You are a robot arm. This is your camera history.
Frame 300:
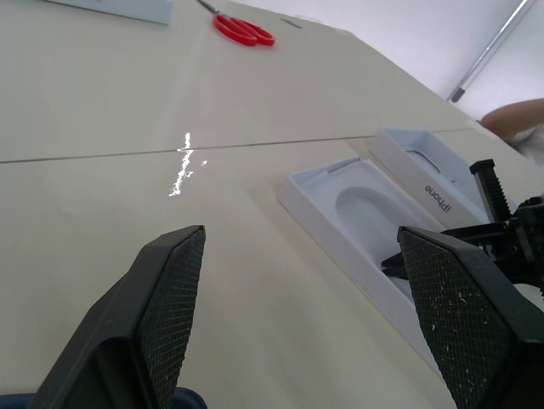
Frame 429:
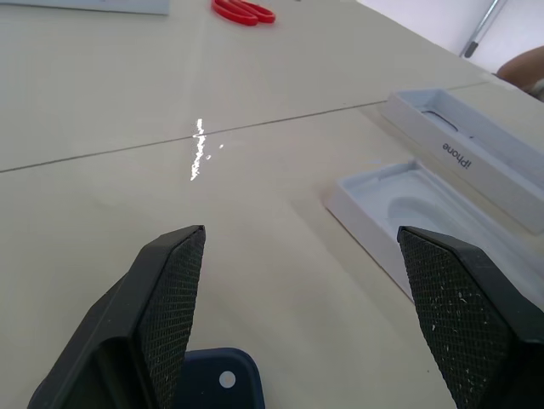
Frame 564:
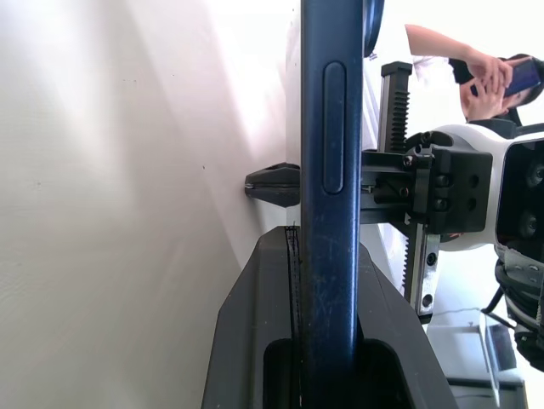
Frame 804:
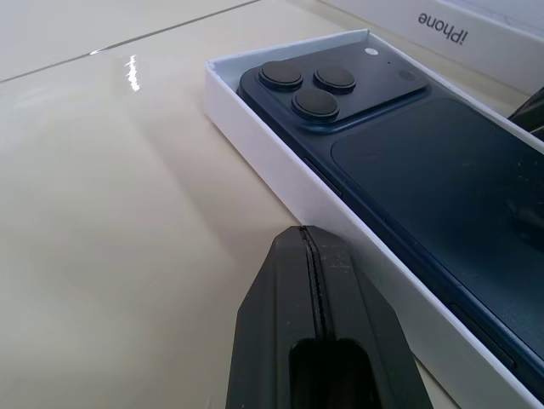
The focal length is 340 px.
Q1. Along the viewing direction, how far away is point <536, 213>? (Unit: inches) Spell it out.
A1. Four inches

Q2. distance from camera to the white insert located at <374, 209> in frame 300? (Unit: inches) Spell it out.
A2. Eleven inches

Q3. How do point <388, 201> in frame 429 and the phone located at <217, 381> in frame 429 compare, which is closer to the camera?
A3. The phone located at <217, 381> in frame 429

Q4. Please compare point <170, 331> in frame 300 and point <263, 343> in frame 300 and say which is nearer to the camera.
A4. Point <170, 331> in frame 300

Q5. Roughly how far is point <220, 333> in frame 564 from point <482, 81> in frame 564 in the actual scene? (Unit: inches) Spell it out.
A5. Forty-three inches

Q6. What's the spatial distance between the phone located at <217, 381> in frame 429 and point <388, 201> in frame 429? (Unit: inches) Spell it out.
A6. Seven inches

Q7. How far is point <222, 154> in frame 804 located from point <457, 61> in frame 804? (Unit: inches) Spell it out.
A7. Six inches

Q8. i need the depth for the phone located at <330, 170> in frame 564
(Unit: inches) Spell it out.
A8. Two inches

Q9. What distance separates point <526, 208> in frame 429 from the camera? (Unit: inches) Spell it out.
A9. Eleven inches

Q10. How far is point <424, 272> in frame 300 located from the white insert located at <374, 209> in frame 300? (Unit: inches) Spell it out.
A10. Eight inches

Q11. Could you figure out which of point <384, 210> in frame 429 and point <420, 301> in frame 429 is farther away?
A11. Point <384, 210> in frame 429

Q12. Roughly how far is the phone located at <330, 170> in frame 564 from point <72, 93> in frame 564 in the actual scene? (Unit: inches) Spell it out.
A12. Three inches

